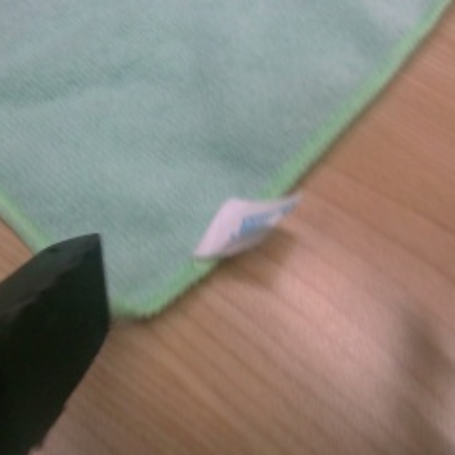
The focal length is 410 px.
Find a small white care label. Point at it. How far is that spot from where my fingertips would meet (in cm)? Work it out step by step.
Where the fingertips would meet: pixel (289, 251), depth ~ 11.2 cm
Small white care label: pixel (247, 218), depth ~ 13.4 cm
Forward = object depth - fingertip depth = 13.4 - 11.2 = 2.2 cm
Right of the fingertips ~ -1.2 cm
Down from the fingertips ~ -0.9 cm
Distance = sqrt(forward**2 + right**2 + down**2) = sqrt(2.2**2 + (-1.2)**2 + (-0.9)**2) = 2.7 cm
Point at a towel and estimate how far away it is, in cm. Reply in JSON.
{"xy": [114, 112], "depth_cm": 15.5}
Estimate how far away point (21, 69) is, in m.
0.167
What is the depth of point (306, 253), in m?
0.130
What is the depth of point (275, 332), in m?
0.120
